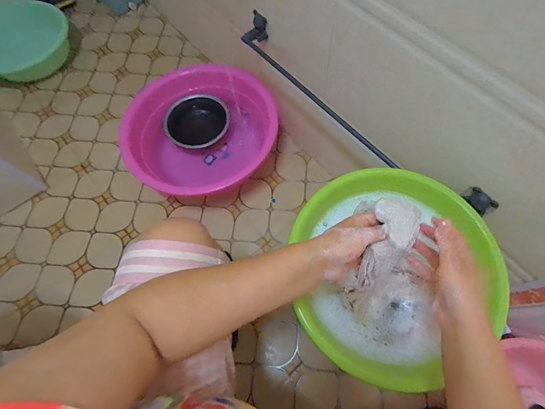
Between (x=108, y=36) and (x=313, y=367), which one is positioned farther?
(x=108, y=36)

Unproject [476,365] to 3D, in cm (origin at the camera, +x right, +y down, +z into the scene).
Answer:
(21.0, 16.4, 30.5)

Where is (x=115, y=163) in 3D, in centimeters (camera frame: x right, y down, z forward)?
(-51.6, -13.9, 104.6)

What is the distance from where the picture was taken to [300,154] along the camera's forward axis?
101.1 centimetres

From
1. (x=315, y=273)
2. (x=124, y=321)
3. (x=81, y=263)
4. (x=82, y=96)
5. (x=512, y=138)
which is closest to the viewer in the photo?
(x=124, y=321)

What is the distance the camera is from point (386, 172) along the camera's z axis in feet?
1.783

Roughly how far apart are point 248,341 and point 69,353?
0.582m

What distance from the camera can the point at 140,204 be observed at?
0.994m

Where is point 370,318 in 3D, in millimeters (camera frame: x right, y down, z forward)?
(163, 187, 500)

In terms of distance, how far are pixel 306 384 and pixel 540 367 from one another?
546 millimetres

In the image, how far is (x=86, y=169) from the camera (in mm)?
1047

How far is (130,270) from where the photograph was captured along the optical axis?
427 mm

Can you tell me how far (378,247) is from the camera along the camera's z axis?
1.297ft

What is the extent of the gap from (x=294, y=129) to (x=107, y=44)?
32.40 inches

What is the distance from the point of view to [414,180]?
0.536 metres

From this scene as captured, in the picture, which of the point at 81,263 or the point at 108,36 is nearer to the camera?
the point at 81,263

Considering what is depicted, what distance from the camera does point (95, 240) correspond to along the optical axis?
0.953 meters

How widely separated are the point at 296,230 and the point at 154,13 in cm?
121.6

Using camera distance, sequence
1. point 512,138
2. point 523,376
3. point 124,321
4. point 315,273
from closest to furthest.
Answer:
1. point 124,321
2. point 315,273
3. point 512,138
4. point 523,376

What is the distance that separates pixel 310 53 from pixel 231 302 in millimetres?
581

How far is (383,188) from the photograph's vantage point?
21.84 inches

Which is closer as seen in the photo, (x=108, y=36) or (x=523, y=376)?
(x=523, y=376)

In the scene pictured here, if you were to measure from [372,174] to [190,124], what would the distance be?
0.691 metres
